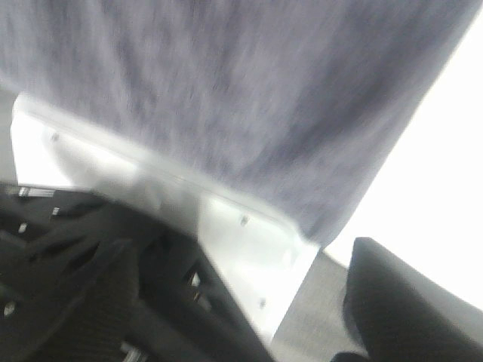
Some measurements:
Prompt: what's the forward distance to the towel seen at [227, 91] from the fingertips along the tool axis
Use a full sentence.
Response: Moving straight along its axis, the tool tip reaches the level of the towel seen at [227, 91] after 9.6 cm.

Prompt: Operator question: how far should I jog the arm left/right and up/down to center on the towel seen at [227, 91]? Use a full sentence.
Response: Aiming the tool tip at the towel seen at [227, 91] without moving forward requires 0.5 cm left and 3.9 cm up.

